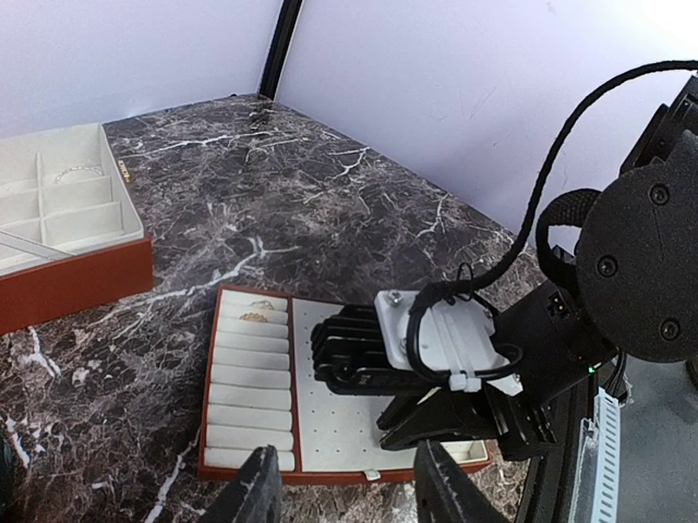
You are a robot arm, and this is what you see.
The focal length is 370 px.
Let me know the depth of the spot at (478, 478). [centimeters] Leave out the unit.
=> 25.2
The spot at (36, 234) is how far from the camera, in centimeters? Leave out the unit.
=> 26.0
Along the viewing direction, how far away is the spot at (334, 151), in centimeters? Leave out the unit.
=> 62.2
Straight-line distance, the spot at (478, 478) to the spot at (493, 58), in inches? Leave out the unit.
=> 25.5
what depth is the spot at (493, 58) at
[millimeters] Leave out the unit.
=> 565
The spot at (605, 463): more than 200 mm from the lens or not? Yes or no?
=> Yes
